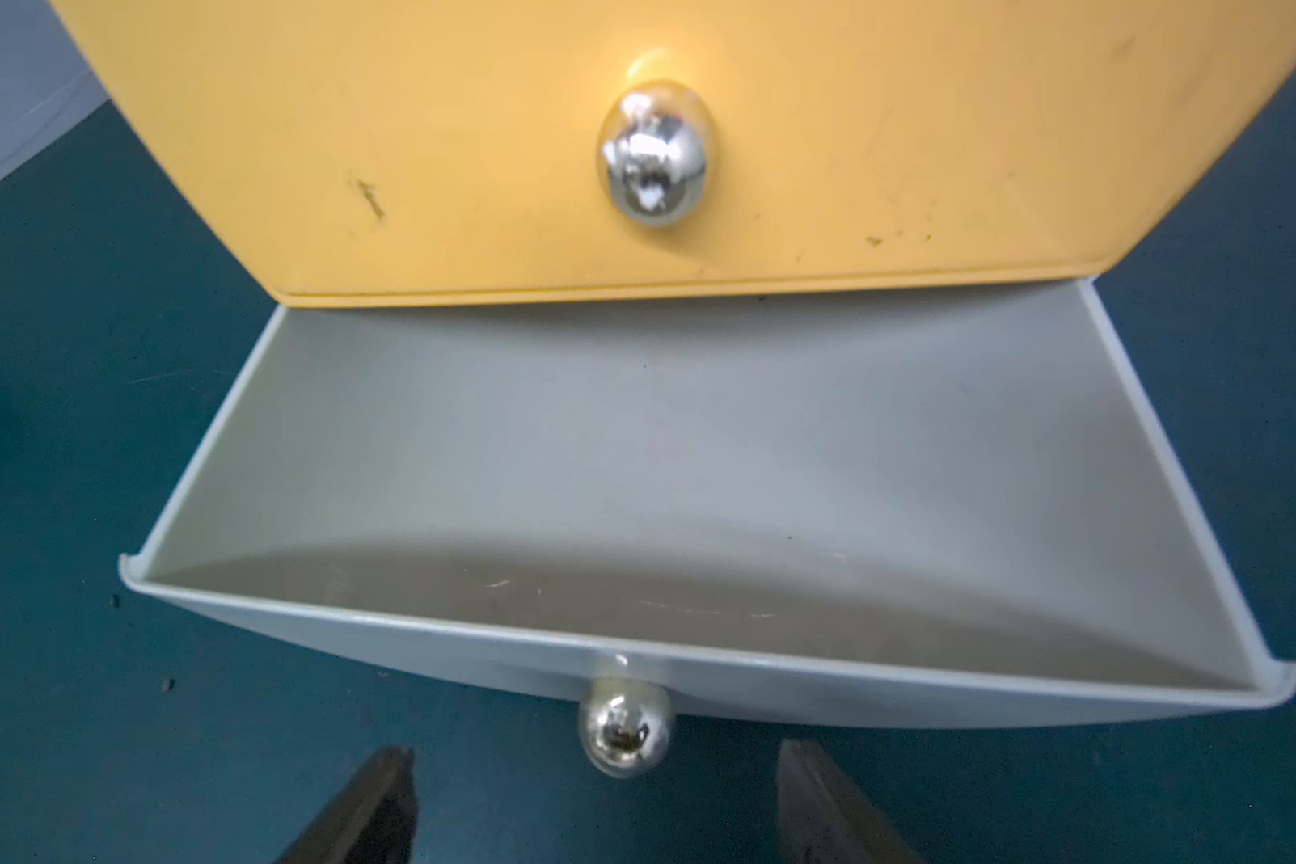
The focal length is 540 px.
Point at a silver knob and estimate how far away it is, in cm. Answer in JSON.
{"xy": [656, 136], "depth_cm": 9.8}
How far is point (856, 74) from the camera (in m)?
0.097
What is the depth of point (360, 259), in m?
0.138
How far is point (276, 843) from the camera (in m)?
0.178
